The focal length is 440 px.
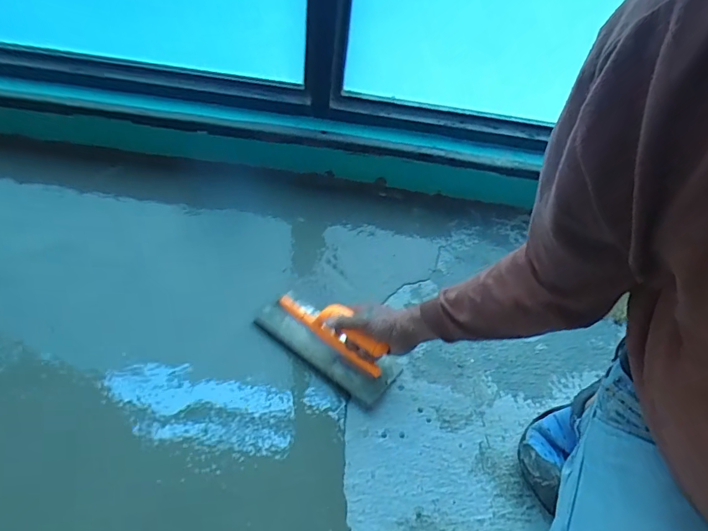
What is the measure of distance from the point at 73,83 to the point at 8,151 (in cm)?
25.8

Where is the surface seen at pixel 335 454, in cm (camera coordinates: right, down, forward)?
(-2.8, 28.0, 65.7)

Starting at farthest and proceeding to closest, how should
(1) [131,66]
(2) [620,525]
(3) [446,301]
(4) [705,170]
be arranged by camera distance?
(1) [131,66] → (3) [446,301] → (2) [620,525] → (4) [705,170]

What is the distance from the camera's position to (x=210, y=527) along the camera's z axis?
2.000 feet

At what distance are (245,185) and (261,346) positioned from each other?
45.7 centimetres

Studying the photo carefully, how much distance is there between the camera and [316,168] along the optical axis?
1025mm

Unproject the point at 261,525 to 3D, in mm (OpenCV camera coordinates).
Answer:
(-127, 355, 604)

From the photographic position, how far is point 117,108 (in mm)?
992

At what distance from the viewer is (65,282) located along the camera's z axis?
1.346 metres

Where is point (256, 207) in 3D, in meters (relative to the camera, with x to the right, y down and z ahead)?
(-0.241, -0.145, 1.093)

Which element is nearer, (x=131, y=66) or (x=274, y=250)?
(x=131, y=66)

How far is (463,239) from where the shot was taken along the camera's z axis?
1.046 metres

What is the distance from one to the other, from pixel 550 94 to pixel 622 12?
145.2 centimetres

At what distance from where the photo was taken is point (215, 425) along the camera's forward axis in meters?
0.653

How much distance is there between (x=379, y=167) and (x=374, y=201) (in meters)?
0.084

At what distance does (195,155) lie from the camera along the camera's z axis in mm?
1029

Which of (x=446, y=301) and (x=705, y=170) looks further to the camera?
(x=446, y=301)

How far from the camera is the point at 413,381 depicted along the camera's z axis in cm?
75.4

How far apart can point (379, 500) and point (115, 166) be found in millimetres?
973

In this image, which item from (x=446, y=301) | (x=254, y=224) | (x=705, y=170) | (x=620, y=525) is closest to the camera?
(x=705, y=170)

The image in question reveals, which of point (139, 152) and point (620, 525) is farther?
point (139, 152)

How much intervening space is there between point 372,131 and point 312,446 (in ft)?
2.248

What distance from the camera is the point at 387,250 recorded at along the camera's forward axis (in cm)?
100.9
